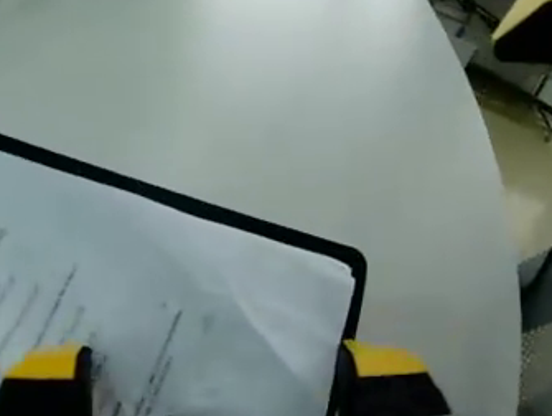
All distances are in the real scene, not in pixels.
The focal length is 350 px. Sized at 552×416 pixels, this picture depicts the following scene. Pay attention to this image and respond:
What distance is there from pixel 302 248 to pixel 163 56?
18.8 centimetres

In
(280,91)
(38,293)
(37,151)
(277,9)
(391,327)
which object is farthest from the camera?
(277,9)

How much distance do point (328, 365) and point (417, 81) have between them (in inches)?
10.18

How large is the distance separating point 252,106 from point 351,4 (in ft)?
0.88

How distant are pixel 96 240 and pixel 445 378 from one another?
178 millimetres

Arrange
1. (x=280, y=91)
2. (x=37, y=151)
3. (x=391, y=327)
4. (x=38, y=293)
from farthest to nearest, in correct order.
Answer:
(x=280, y=91) → (x=37, y=151) → (x=391, y=327) → (x=38, y=293)

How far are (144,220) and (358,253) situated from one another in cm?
10.5

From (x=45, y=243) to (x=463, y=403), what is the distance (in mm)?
216

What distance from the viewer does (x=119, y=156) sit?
0.597ft

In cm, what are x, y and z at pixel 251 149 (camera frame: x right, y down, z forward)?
(-1.4, -3.4, 20.0)

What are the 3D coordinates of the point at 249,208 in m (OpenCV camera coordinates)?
(-0.013, 0.000, 0.176)

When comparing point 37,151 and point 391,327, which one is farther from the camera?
point 37,151

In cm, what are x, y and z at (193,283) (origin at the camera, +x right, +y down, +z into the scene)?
(-3.3, 3.1, 13.7)

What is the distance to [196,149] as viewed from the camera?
194 millimetres

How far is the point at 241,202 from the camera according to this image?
6.99 inches

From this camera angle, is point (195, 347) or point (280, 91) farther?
point (280, 91)

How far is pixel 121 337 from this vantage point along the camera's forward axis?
119 mm

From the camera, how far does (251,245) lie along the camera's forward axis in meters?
0.15

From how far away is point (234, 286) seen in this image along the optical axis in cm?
13.9

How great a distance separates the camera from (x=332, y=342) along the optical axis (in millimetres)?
130

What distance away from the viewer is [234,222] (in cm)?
16.9

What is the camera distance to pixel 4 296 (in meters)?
0.12

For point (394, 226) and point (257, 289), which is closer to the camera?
point (257, 289)
